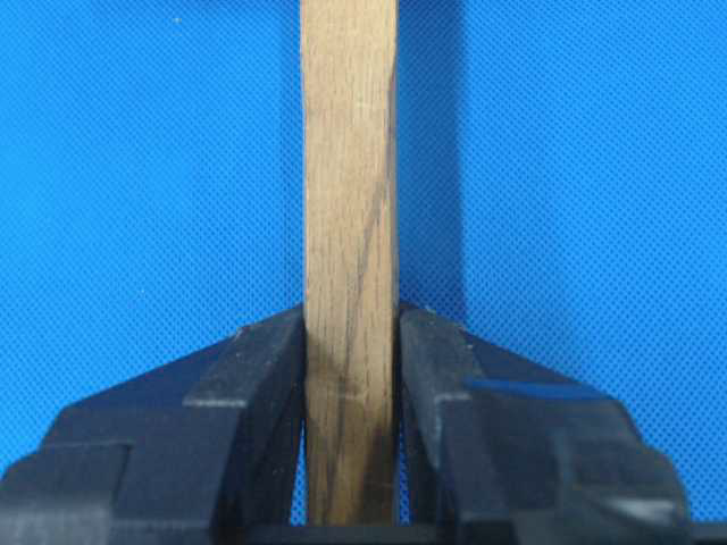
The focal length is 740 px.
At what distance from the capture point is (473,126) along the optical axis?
0.180 meters

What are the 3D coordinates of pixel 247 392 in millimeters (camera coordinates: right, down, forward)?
(-14, 14, 92)

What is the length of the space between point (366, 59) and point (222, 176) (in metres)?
0.056

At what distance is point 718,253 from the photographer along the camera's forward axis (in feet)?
0.559

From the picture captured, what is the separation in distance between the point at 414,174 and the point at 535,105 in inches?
1.35

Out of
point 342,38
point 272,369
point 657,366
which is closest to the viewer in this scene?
point 272,369

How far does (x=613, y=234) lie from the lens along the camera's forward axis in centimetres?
17.3

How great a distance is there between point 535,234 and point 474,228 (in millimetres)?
14

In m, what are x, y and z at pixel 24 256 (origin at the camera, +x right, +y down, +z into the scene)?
(-0.081, -0.007, 0.180)

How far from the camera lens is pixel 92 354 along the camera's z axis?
174mm

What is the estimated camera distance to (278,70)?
0.185 m

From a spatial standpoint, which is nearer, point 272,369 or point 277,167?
point 272,369

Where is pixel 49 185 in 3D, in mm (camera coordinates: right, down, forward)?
(-77, -24, 183)

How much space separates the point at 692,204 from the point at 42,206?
15.6 centimetres

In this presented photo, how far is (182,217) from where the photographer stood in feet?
0.587

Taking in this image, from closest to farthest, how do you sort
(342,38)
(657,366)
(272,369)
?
(272,369), (342,38), (657,366)

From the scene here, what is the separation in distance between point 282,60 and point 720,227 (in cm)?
11.3

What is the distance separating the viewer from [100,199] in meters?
0.181

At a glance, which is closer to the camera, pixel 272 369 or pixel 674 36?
pixel 272 369

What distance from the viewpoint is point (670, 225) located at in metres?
0.172

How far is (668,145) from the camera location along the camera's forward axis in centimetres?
17.6
